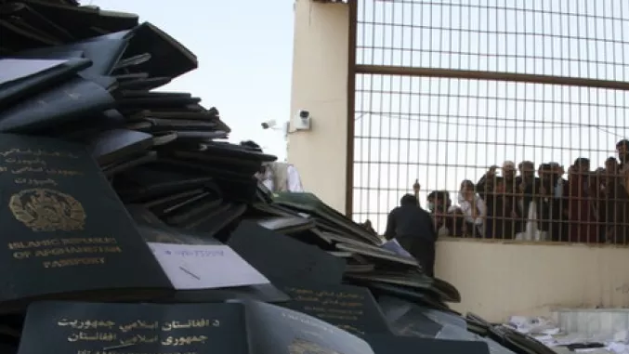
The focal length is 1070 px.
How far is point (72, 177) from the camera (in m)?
0.51
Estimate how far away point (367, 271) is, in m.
0.61
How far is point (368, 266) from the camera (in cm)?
61.1
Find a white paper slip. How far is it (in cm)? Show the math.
Pixel: (204, 266)
Opposite edges: (154, 255), (268, 280)
Size in the image = sqrt((268 - 154)**2 + (280 - 255)**2) = 117 px
Actual size ~ 5.7 cm
Distance = focal length * actual size / size in the image = 1070 * 5.7 / 117 = 52.1 cm
